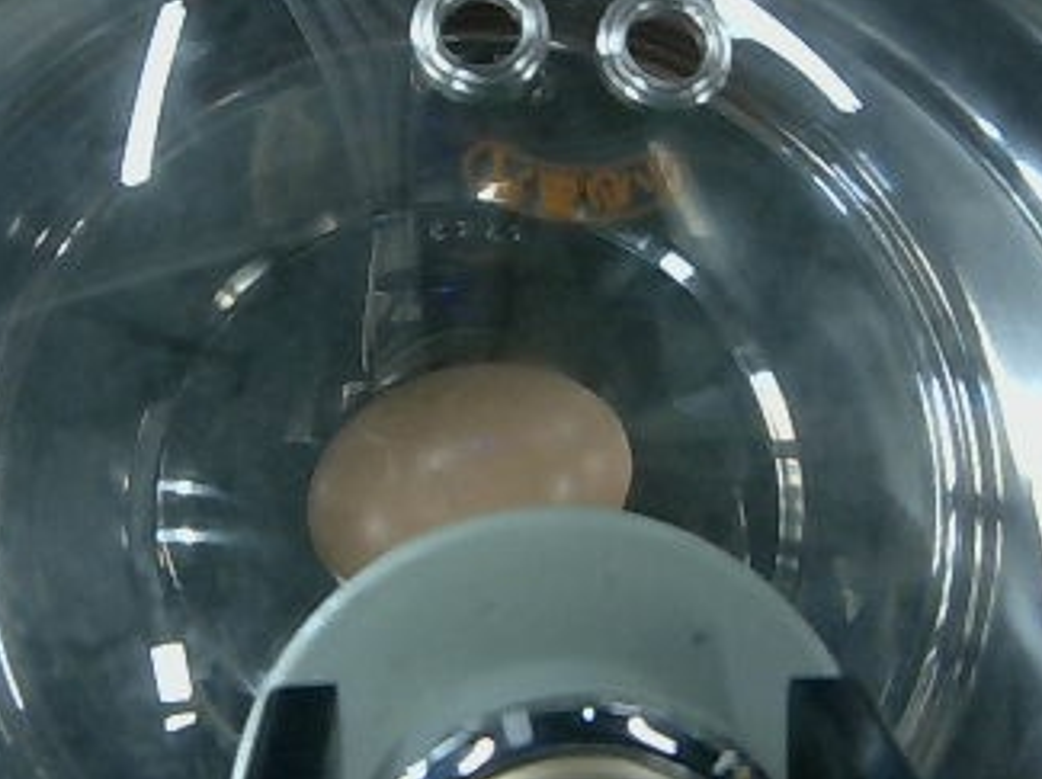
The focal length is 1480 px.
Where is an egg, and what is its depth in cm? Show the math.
Position in the image: (476, 440)
Endpoints: (310, 492), (618, 415)
Apparent size = √((618 − 310)² + (492 − 415)²) = 317 px
True size ≈ 6.1 cm
Depth = focal length × true size / apparent size = 1480 × 6.1 / 317 = 28.5 cm
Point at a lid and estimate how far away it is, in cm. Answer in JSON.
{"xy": [822, 376], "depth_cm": 27.0}
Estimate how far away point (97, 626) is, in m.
0.265
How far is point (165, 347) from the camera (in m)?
0.265
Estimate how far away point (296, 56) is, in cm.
23.4
